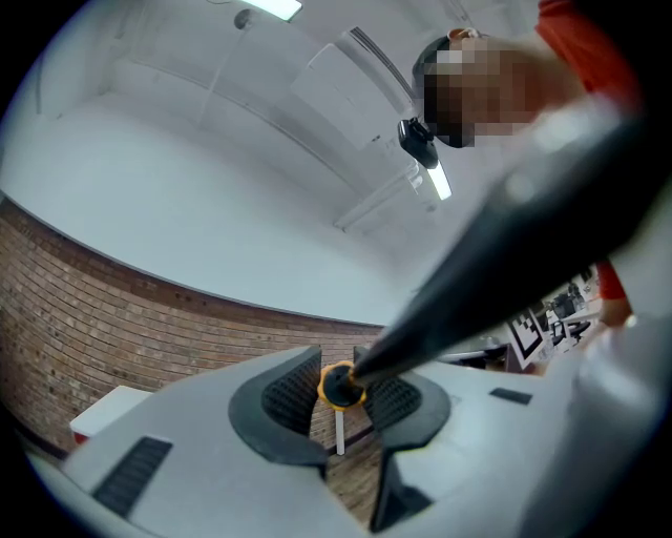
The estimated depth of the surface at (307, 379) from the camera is 0.3 feet.
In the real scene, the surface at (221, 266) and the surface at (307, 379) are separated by 4.1 feet, point to point.
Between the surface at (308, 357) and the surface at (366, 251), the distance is 9.3 feet.
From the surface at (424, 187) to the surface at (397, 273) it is 6.2 feet.
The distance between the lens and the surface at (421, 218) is 8.6 feet.
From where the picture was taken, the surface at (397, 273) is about 11.1 feet away.
